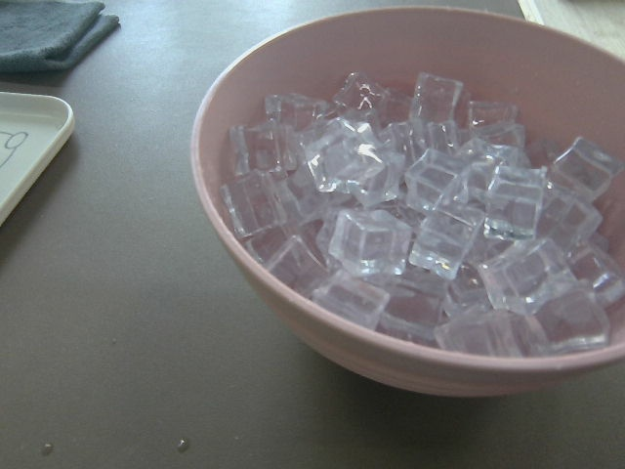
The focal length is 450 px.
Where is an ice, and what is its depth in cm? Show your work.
Position in the image: (353, 298)
Edge pixels: (321, 284), (381, 311)
Size in pixels = √((381 - 321)² + (311 - 284)²) = 66 px
Real size ≈ 2.4 cm
Depth = focal length × real size / size in pixels = 450 × 2.4 / 66 = 16.4 cm
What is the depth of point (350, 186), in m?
0.200
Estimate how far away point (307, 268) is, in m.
0.176
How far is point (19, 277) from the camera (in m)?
0.256
